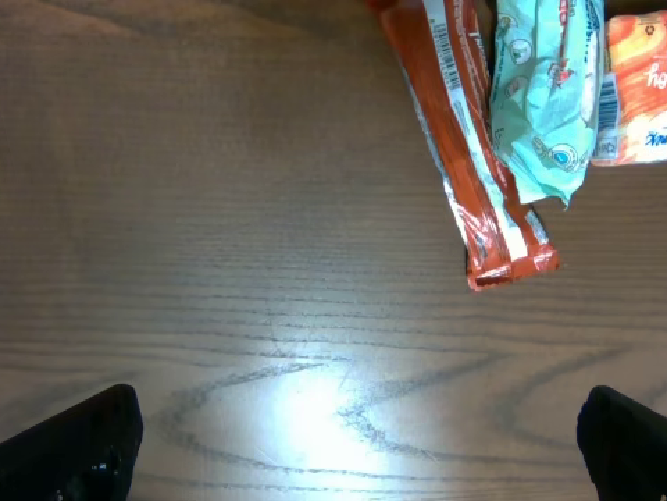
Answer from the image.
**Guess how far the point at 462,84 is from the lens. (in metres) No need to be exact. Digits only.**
0.22

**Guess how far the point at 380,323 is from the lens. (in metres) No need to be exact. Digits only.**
0.27

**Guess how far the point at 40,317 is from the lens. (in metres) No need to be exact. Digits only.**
0.25

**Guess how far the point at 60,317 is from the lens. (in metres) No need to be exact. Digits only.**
0.25

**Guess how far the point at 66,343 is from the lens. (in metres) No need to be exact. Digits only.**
0.26

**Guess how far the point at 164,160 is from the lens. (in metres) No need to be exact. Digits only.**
0.24

